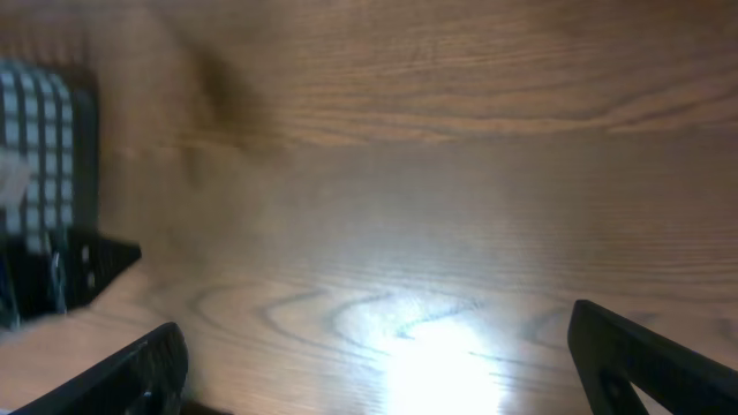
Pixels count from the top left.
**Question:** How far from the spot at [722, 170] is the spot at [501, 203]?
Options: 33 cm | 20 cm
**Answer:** 20 cm

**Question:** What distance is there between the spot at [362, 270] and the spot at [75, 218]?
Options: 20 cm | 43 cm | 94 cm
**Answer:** 43 cm

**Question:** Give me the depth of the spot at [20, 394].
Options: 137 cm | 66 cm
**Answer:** 66 cm

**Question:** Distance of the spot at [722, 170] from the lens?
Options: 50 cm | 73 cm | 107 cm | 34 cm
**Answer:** 34 cm

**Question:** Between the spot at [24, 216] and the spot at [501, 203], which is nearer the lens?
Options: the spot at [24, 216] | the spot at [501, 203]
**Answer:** the spot at [501, 203]

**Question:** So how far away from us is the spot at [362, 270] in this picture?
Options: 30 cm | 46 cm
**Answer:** 46 cm

